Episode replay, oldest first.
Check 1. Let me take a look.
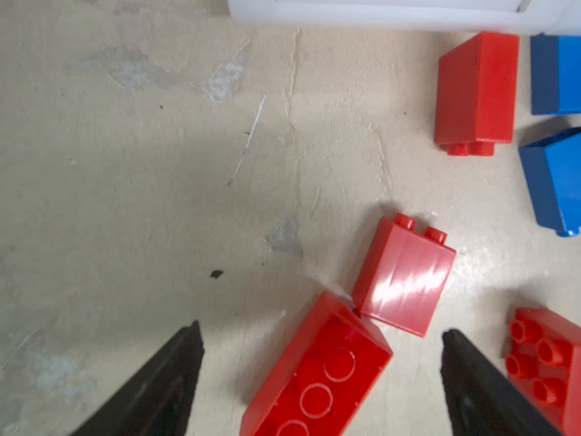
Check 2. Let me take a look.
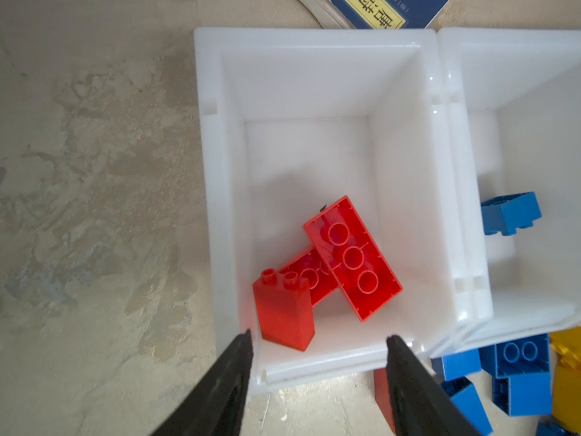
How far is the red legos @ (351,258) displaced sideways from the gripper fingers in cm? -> Right 2.0 cm.
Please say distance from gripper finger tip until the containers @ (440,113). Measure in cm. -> Approx. 11.9 cm.
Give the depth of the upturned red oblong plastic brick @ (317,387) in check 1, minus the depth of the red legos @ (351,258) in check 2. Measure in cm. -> -2.8 cm.
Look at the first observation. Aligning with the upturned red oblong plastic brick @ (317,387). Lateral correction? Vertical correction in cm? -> Left 0.2 cm and down 3.7 cm.
